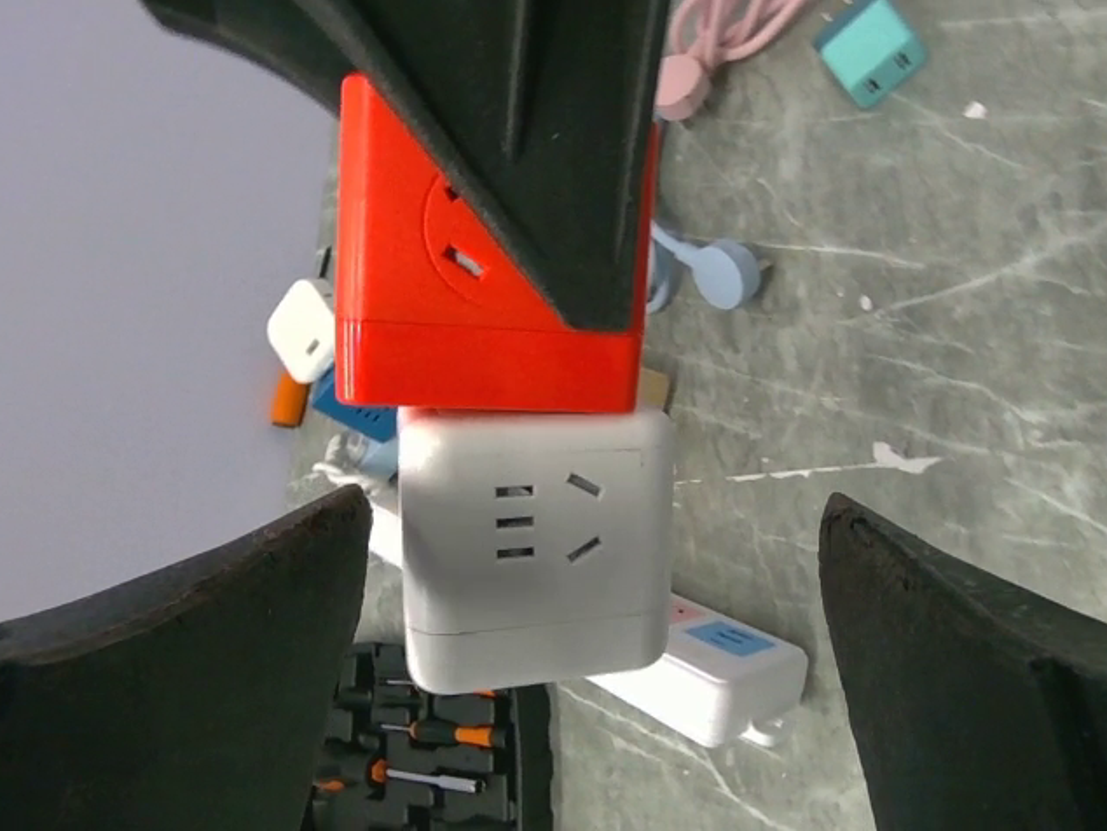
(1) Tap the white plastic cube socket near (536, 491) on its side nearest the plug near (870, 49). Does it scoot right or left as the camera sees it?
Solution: left
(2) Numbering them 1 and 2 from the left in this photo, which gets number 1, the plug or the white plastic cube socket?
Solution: the white plastic cube socket
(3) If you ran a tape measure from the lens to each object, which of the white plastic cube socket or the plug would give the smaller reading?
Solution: the white plastic cube socket
